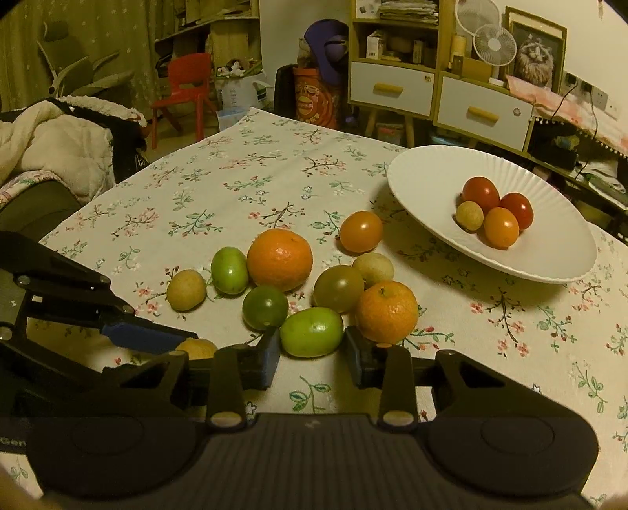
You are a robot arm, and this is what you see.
Depth check: which is nearer the camera, the green oval fruit near <312, 332> or the spot at <334, 46>? Answer in JSON. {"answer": "green oval fruit near <312, 332>"}
Depth check: which is nearer the camera, the spot at <69, 303> or the spot at <89, 195>? Answer in JSON. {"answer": "spot at <69, 303>"}
Depth check: which is nearer the camera, the spot at <323, 163> or the small orange near <387, 312>? Answer in JSON. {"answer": "small orange near <387, 312>"}
Depth check: which is nearer the camera, the spot at <387, 160> or the spot at <297, 40>? Answer in JSON. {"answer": "spot at <387, 160>"}
Depth to the spot at <239, 219>, please. Report lengths in meters. Answer in JSON. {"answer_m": 0.253}
Please compute the straight-line distance between the green oval fruit near <312, 332> and the spot at <239, 219>. Report lengths in meters. Answer in JSON. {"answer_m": 0.148}
How far is the small orange near <387, 312> located from the spot at <89, 195>, in meters? Answer in JSON. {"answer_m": 0.509}
